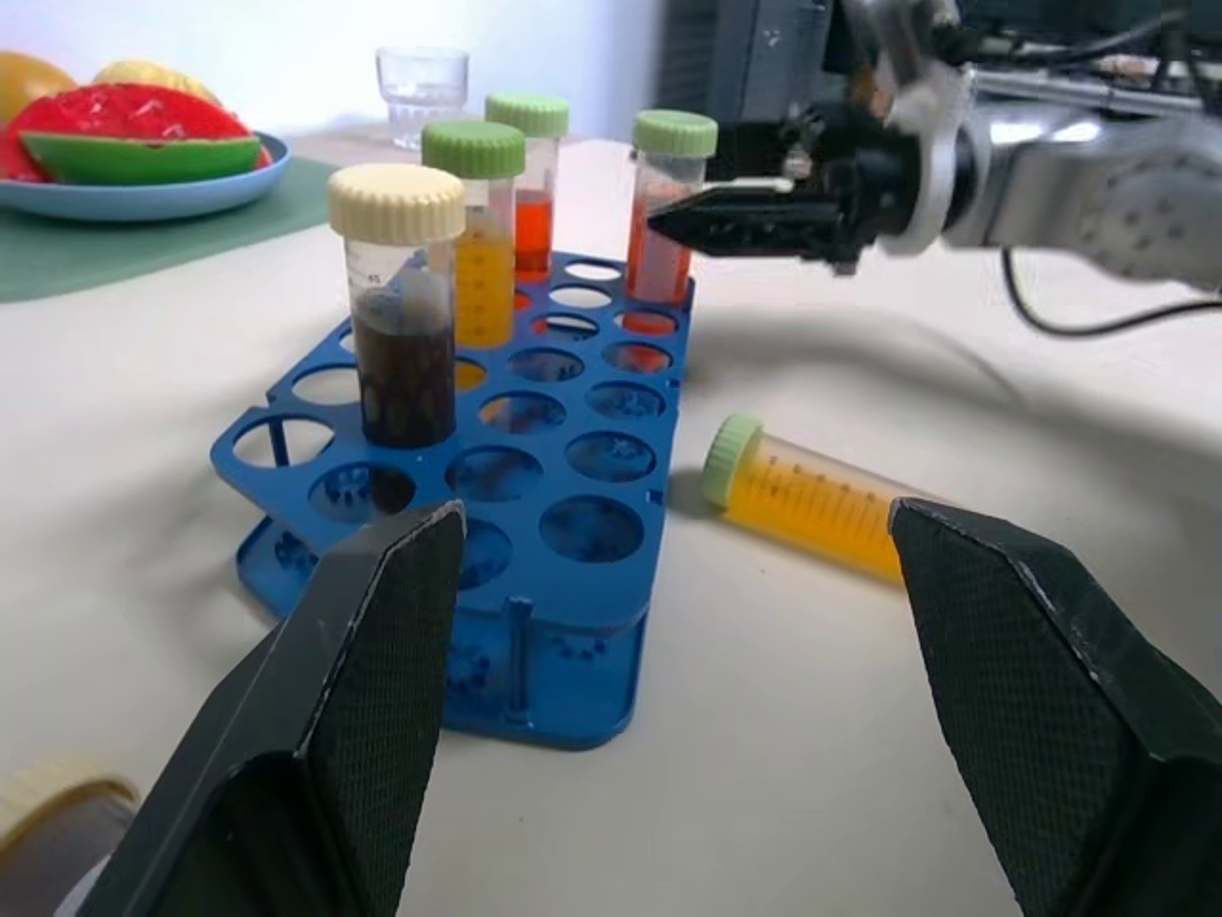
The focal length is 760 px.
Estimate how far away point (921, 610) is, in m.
0.096
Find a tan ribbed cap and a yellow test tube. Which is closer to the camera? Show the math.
Tan ribbed cap: pixel (379, 201), depth ≈ 18.7 cm
Yellow test tube: pixel (778, 488), depth ≈ 27.0 cm
Depths: 18.7 < 27.0
Closer to the camera: tan ribbed cap
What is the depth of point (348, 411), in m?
0.238
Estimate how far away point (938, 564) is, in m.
0.091
